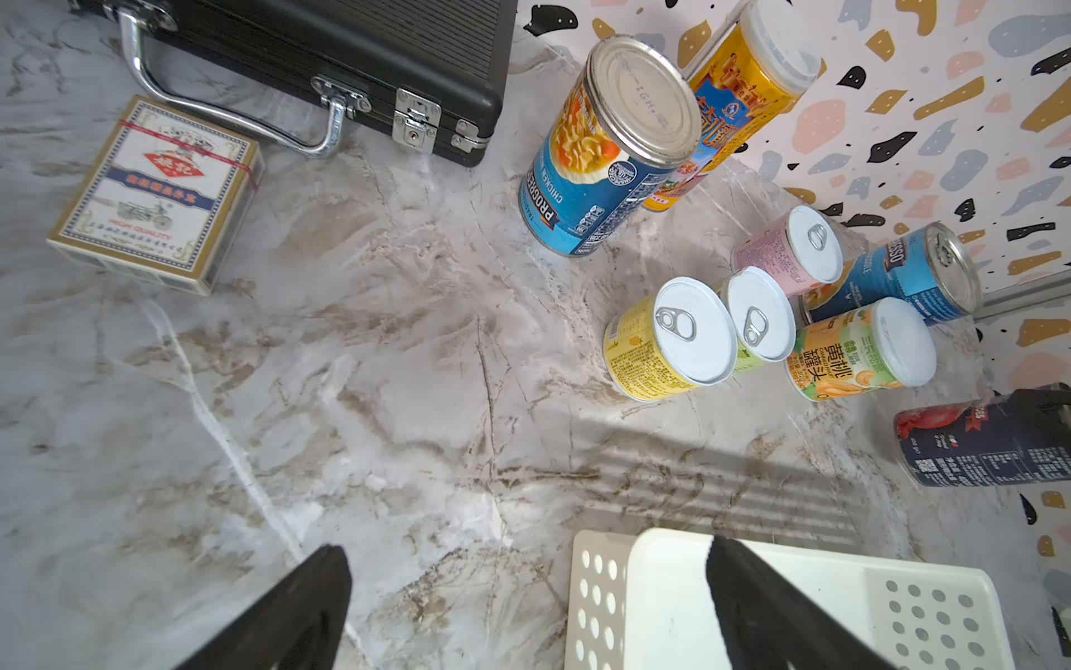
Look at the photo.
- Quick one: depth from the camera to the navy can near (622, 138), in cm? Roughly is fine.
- The camera is 21 cm from the navy can near (622, 138).
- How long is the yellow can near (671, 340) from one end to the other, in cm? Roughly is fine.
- It measures roughly 9 cm.
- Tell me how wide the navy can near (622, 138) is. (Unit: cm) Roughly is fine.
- Looks like 8 cm.
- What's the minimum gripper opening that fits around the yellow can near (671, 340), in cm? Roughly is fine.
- Best guess: 7 cm.
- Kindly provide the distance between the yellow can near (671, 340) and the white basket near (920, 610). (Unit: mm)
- About 300 mm apart.
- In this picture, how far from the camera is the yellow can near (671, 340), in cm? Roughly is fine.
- Its depth is about 25 cm.
